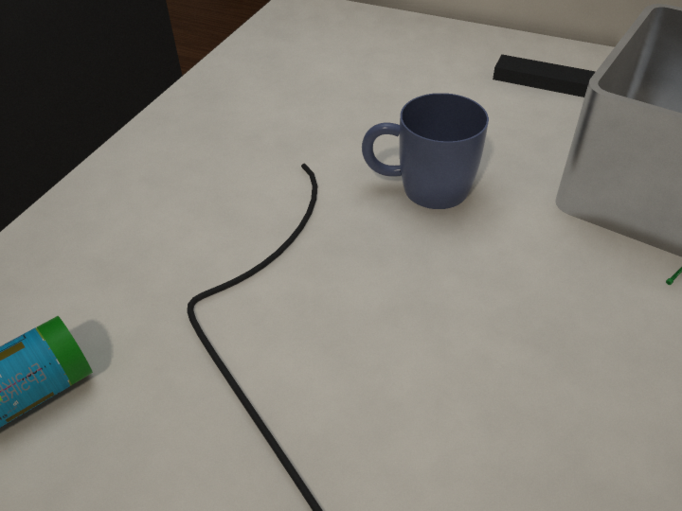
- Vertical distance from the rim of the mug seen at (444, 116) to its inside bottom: 7.2 cm
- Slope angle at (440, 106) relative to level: 89 degrees
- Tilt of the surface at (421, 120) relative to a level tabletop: 88 degrees
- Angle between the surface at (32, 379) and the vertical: 31 degrees
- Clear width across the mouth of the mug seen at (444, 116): 6.9 cm
